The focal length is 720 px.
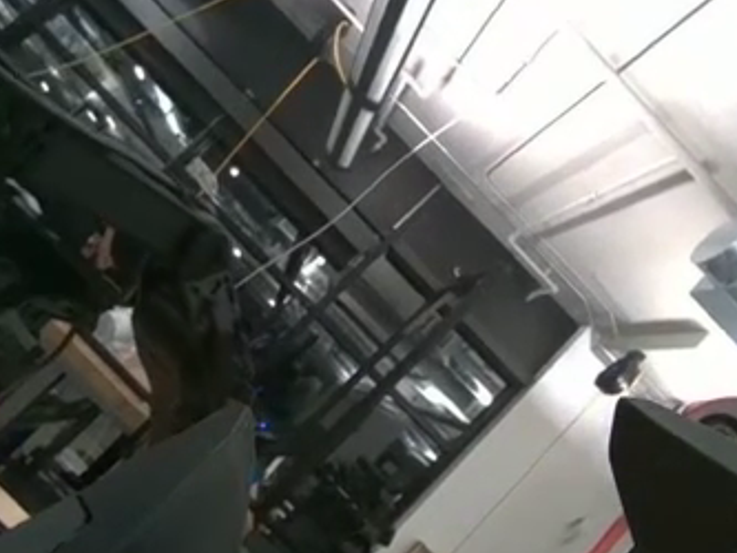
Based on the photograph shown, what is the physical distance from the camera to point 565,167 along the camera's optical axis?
12.202 feet

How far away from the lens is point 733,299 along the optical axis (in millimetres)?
2809

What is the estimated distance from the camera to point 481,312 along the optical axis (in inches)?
183.49

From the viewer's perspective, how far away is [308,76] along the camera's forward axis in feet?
15.482

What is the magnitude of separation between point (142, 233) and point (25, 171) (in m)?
0.087

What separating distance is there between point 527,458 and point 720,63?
2.704 m

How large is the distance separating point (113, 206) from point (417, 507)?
13.666ft

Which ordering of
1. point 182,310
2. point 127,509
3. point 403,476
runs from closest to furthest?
point 127,509
point 182,310
point 403,476

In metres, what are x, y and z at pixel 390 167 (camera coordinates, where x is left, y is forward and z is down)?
(-0.145, 4.739, -0.713)

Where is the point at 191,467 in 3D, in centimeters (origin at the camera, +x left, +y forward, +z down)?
(2.0, 8.0, 2.1)

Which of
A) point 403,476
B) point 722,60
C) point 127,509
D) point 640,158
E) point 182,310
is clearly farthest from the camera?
point 403,476

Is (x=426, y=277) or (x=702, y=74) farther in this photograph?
(x=426, y=277)

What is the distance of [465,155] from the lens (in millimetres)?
4430

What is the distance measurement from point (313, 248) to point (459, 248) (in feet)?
3.155

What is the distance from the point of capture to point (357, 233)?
15.108 feet

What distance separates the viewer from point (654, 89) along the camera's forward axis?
282.8 centimetres

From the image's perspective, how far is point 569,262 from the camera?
4.407 metres

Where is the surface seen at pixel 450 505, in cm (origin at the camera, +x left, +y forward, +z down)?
(-49.8, 429.8, 139.6)

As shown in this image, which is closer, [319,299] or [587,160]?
[587,160]

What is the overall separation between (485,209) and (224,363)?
4.235 meters

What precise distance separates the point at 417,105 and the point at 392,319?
131.8 cm

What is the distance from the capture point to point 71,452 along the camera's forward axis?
2.846 meters
